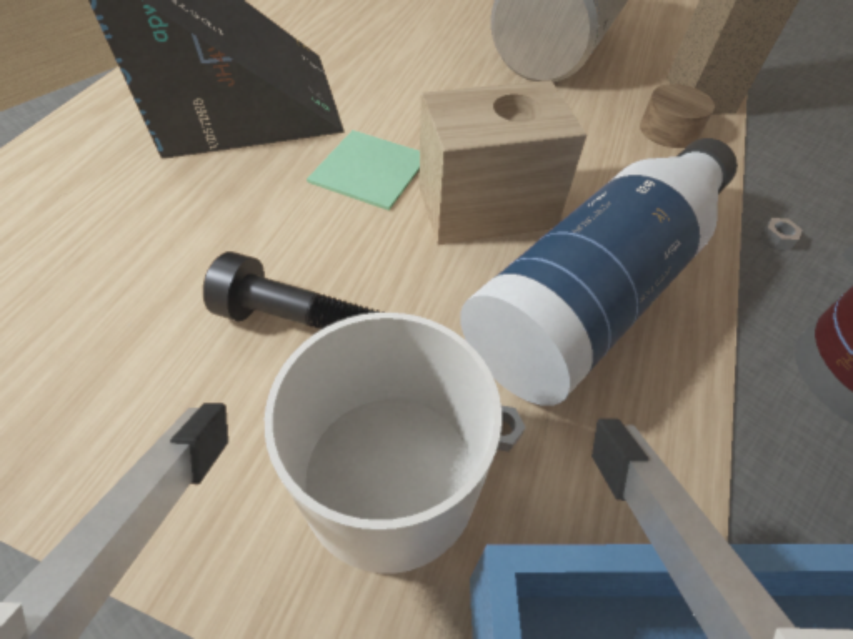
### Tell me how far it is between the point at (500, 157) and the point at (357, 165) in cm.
roughly 10 cm

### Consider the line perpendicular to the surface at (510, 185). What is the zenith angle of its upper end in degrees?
roughly 90°

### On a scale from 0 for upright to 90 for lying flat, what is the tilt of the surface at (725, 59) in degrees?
roughly 0°

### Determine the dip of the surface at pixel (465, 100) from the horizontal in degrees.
roughly 0°

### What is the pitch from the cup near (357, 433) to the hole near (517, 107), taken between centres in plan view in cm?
roughly 17 cm

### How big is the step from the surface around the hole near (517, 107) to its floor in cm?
roughly 1 cm

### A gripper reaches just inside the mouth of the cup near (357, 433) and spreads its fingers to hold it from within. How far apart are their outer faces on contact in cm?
roughly 6 cm

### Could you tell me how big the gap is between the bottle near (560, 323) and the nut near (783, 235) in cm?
roughly 3 cm

